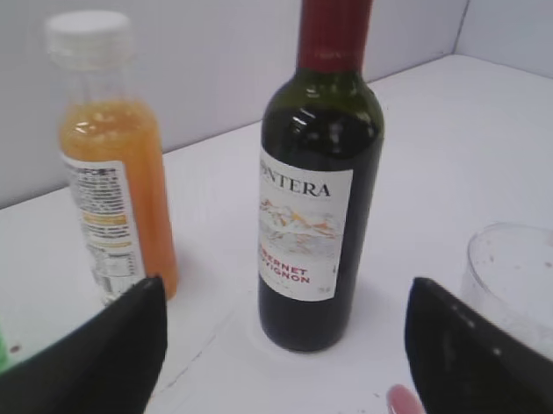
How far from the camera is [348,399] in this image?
23.7 cm

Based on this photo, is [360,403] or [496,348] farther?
[360,403]

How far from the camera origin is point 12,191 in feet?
1.28

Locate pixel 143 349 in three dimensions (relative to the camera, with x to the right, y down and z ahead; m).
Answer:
(-0.031, 0.034, 0.104)

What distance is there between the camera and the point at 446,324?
9.5cm

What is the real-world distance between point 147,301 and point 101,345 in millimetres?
21

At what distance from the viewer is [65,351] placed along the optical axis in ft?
0.27

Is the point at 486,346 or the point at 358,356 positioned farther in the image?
the point at 358,356

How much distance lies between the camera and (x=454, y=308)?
0.327 ft

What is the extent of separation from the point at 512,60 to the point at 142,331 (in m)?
0.90

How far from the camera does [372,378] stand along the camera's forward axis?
24.7 cm

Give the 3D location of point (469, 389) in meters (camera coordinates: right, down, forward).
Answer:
(0.037, 0.036, 0.085)

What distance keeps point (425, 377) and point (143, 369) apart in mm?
68

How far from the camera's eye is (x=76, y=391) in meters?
0.07

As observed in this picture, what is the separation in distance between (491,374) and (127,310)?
74mm

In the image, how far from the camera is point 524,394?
0.07 meters

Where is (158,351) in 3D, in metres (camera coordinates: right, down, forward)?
(-0.031, 0.037, 0.114)

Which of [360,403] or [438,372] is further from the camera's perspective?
[360,403]

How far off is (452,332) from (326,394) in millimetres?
166

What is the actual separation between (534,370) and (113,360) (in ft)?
0.26

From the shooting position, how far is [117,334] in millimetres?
90
